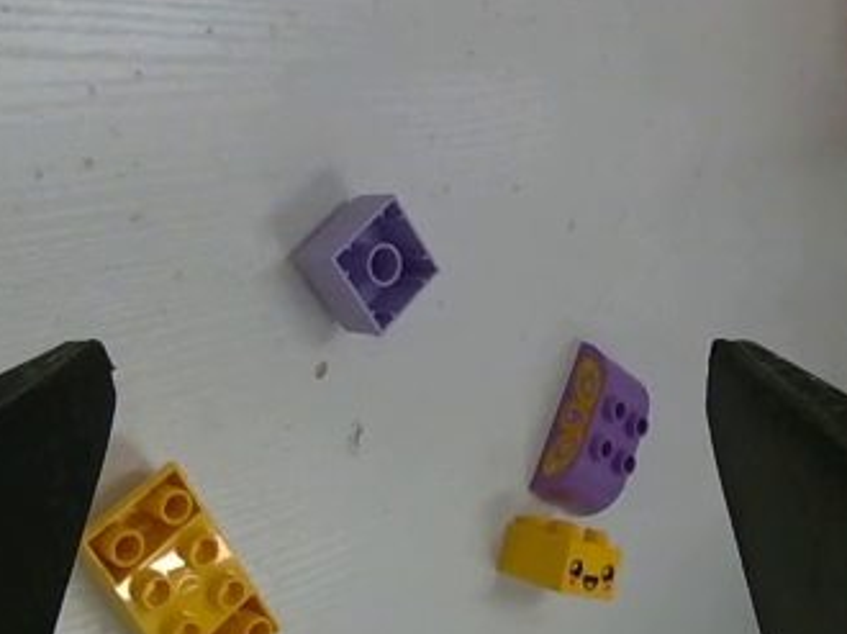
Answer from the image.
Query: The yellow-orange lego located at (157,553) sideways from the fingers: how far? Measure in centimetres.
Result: 6.9 to the left
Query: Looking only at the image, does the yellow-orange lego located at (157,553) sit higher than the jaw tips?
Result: no
